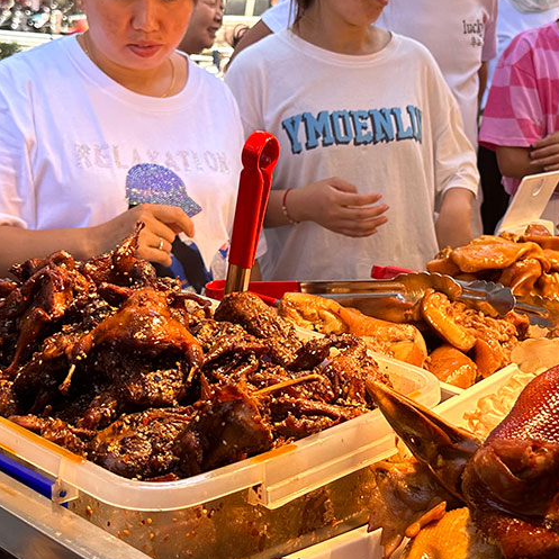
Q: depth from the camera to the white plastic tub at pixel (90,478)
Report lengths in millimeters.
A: 768 mm
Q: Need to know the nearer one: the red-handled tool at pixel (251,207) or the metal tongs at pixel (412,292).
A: the red-handled tool
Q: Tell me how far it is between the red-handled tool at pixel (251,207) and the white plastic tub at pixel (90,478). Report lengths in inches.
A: 12.0 in
